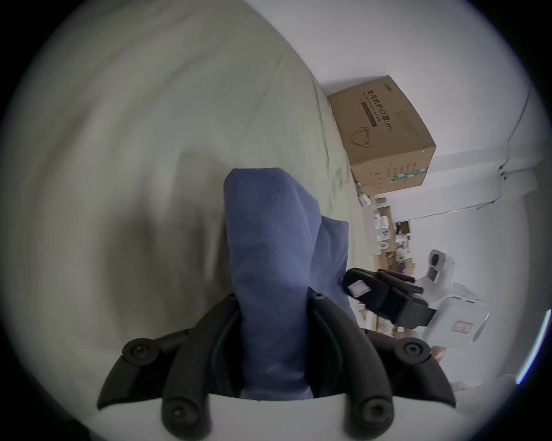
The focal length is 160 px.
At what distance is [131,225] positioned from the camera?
62 millimetres

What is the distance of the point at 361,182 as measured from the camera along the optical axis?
3.005 feet

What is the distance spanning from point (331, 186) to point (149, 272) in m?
0.353

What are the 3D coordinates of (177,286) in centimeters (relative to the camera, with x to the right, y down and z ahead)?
(-5.6, 3.7, 7.7)

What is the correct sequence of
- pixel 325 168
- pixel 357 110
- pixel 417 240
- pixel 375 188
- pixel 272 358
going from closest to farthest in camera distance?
pixel 272 358 → pixel 325 168 → pixel 357 110 → pixel 375 188 → pixel 417 240

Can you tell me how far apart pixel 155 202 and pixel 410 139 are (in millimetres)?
965

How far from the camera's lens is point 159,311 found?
0.064 metres

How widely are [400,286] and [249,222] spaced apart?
0.184 m

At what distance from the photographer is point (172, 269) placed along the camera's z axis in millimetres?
77

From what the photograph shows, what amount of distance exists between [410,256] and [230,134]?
3.105 m

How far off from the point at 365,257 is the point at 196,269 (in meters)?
0.728

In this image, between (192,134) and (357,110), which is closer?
(192,134)

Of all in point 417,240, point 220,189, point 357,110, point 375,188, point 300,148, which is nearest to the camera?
point 220,189

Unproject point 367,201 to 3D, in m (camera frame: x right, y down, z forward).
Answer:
(0.692, -0.149, 1.109)

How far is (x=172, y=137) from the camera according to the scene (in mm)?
82

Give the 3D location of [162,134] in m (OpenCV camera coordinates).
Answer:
(-0.071, -0.054, 0.076)

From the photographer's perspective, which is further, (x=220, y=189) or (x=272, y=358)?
(x=220, y=189)

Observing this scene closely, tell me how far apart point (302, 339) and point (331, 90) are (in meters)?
1.278

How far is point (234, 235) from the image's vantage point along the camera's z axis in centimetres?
8.1

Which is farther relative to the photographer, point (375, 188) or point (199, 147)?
point (375, 188)

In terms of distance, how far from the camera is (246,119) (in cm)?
14.4

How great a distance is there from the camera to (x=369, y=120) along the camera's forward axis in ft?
2.306

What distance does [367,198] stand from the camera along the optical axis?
110.4 centimetres
